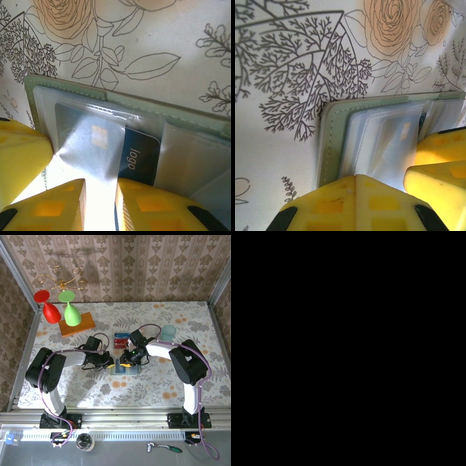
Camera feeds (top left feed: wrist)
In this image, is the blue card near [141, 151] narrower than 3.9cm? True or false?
true
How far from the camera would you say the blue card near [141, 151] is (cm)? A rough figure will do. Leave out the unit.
8
